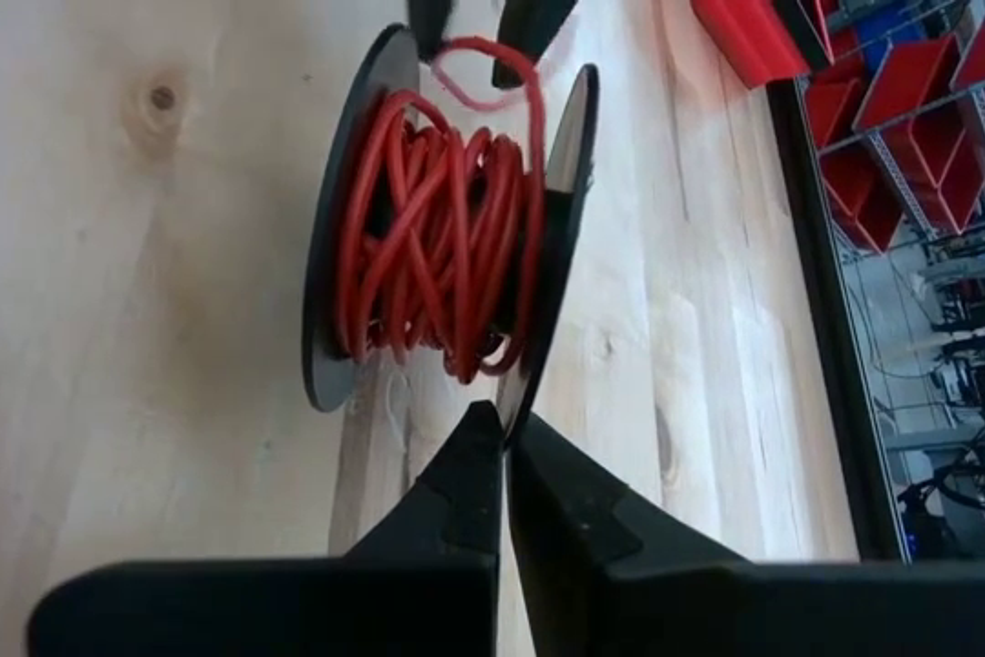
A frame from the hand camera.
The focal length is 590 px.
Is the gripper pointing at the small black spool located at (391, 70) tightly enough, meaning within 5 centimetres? no
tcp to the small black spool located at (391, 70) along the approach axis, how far 0.9 centimetres
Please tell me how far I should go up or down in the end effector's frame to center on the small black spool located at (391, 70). 6.2 centimetres up
